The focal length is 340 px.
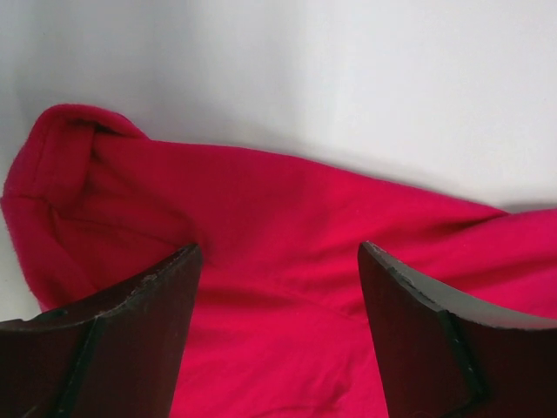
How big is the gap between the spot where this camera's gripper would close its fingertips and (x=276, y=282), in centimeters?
2.9

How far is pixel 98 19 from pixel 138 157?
0.171 feet

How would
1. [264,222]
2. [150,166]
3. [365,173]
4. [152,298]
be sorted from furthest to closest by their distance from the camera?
[365,173] → [264,222] → [150,166] → [152,298]

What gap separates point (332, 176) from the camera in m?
0.17

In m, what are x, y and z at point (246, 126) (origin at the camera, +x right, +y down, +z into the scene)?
(-0.016, -0.039, 0.158)

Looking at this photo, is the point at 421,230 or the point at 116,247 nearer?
the point at 116,247

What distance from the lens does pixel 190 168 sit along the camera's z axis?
14.0 cm

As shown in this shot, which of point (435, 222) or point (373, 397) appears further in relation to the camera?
point (373, 397)

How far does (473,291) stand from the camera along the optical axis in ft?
0.79

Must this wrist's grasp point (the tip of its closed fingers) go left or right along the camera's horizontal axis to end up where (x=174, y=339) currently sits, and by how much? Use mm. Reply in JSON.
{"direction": "left", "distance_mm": 34}

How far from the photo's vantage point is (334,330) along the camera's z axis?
0.20 metres

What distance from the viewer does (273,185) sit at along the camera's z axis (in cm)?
16.0

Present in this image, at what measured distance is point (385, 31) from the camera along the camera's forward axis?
174 mm

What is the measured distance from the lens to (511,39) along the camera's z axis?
0.21 m

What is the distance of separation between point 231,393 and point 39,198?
137 millimetres

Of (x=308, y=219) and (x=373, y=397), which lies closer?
(x=308, y=219)

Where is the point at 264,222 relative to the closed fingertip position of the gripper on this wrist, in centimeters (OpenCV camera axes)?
(-0.6, -1.3, 1.2)

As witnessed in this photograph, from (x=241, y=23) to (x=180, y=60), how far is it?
31 millimetres

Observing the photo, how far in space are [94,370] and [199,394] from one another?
12.8cm

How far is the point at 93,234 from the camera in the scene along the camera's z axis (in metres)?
0.13

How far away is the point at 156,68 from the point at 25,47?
43 millimetres

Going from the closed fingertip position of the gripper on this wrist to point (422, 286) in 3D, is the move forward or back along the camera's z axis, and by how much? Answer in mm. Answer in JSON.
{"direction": "back", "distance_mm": 56}

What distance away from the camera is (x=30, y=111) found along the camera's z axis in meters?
0.12

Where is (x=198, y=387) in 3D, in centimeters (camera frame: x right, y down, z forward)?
(-4.3, 9.1, 17.5)

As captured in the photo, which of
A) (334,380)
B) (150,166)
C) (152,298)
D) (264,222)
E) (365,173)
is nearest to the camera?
(152,298)

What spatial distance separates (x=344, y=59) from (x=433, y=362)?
14.3cm

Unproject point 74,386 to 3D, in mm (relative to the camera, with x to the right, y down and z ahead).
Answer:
(-39, 33, 63)
